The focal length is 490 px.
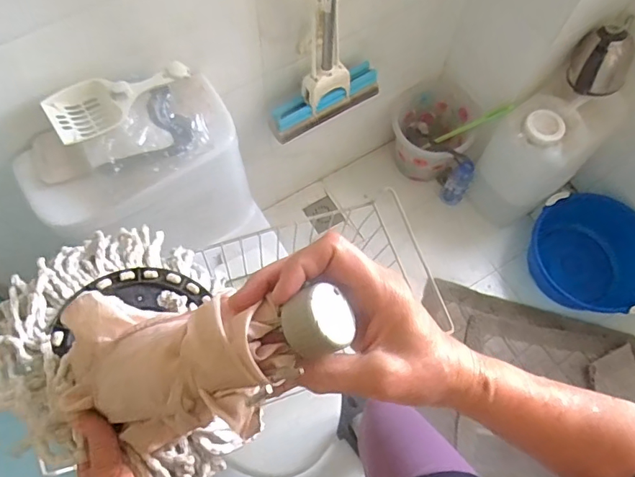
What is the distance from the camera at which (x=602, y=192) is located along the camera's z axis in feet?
4.867

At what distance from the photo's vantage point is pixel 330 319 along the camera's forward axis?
0.270 meters

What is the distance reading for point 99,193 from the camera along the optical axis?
80.9 cm

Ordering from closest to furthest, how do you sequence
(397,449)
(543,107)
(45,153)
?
(397,449) → (45,153) → (543,107)

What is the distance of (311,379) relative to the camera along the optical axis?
28.1 centimetres

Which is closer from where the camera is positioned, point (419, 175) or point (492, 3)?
point (492, 3)

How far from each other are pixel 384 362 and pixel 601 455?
165 millimetres

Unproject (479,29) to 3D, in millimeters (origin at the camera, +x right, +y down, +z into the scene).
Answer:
(416, -539, 1254)

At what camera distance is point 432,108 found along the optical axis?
152.8cm

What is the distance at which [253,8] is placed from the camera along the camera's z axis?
34.94 inches

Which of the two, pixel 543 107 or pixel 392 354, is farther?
pixel 543 107

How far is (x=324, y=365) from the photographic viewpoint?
280 mm

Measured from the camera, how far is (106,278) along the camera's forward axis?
1.533 ft

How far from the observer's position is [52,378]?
15.77 inches

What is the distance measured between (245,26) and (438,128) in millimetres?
877

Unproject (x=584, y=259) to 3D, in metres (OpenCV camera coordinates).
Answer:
(0.796, 0.061, 1.452)

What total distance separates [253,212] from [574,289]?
3.251ft

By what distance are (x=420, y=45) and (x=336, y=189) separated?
0.509 m

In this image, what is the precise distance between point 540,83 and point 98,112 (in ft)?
3.386

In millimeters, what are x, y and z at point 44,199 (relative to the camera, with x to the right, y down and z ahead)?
(-457, -65, 817)

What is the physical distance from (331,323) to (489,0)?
1178 millimetres

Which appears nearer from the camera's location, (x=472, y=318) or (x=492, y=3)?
(x=492, y=3)

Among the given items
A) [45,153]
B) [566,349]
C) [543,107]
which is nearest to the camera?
[45,153]
